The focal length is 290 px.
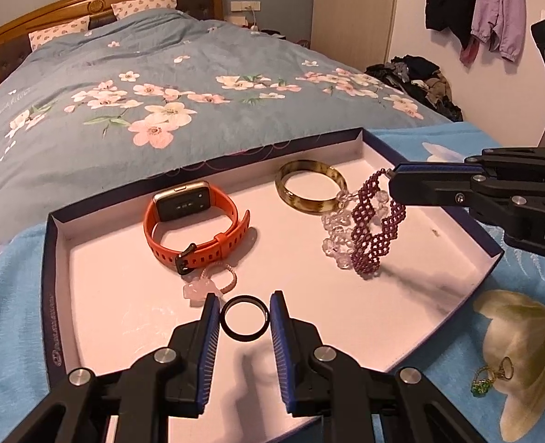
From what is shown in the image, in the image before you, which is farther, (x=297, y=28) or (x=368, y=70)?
(x=297, y=28)

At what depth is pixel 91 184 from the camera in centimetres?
32.7

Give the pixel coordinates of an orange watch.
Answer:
(166,249)

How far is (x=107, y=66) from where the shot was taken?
71.5 cm

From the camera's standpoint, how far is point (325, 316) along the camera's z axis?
163 mm

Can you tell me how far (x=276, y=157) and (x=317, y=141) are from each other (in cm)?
4.6

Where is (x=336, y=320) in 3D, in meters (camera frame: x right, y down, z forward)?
(0.039, 0.059, 0.161)

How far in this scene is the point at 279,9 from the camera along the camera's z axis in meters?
1.926

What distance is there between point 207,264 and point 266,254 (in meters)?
0.041

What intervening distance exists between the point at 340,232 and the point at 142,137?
0.333m

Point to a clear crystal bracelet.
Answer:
(335, 230)

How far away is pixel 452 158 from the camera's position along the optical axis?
1.044ft

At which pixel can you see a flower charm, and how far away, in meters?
[215,282], 0.171 meters

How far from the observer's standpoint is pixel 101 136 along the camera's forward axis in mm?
370

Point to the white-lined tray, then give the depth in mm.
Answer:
(129, 262), 175 mm

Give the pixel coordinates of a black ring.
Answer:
(246, 337)

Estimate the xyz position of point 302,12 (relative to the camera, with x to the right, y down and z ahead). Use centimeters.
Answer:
(31.4, -184.7, 202.6)

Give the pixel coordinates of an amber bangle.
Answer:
(309, 207)

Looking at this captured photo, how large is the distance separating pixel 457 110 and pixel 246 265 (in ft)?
5.521

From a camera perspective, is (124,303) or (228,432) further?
(124,303)

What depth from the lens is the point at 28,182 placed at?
298 mm

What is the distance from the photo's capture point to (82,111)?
0.417 meters

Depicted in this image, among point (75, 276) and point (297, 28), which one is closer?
point (75, 276)
